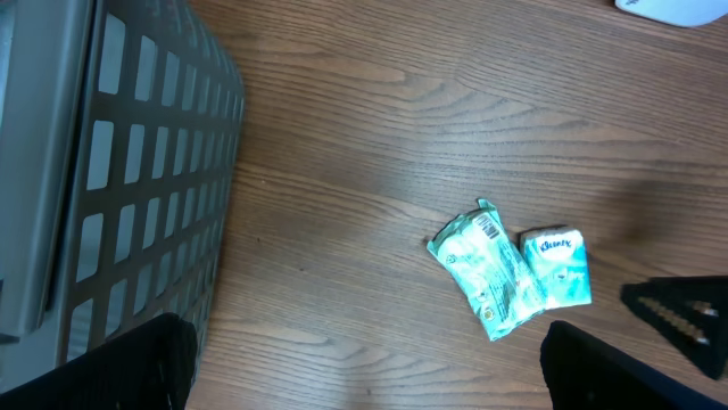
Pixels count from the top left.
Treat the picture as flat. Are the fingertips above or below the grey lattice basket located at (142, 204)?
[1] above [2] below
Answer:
[2]
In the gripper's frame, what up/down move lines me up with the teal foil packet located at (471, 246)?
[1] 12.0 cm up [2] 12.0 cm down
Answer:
[2]
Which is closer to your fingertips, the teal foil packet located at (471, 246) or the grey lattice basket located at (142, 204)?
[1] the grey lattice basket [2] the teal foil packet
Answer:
[1]
